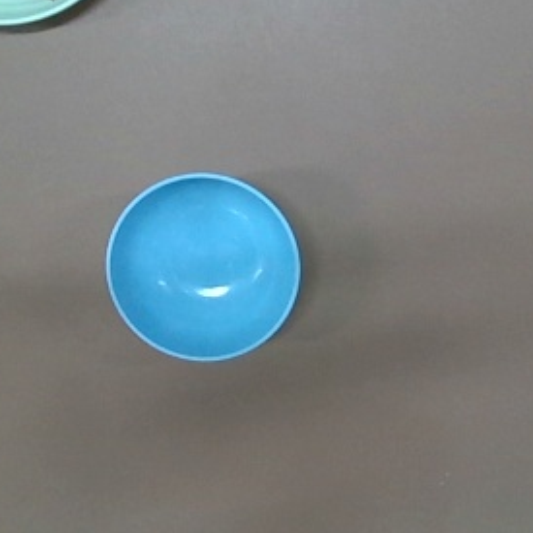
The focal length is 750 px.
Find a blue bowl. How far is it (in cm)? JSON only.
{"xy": [200, 260], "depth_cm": 56.2}
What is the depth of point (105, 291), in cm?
58.0
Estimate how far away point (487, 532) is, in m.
0.632
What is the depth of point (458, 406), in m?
0.604
